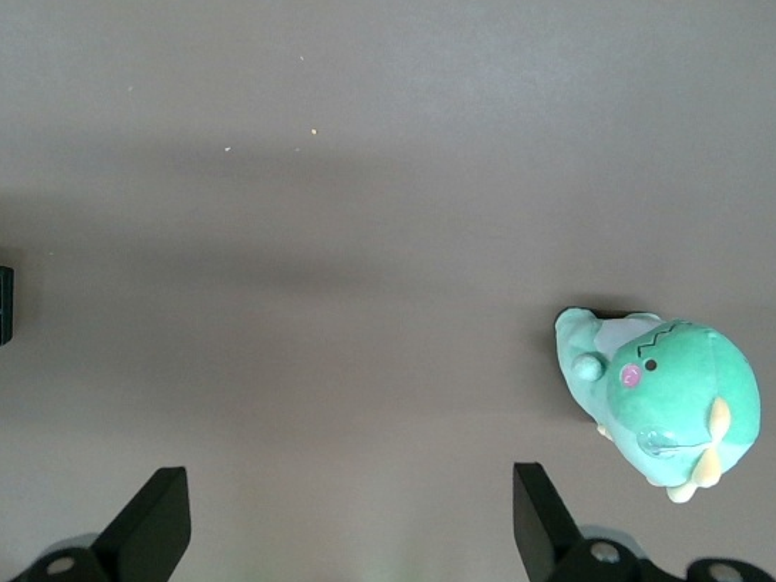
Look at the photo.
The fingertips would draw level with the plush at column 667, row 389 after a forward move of 8.4 in.
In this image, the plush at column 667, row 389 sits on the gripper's right.
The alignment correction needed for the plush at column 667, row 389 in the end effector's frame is 8.2 in right and 1.8 in down.
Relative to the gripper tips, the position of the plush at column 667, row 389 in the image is higher.
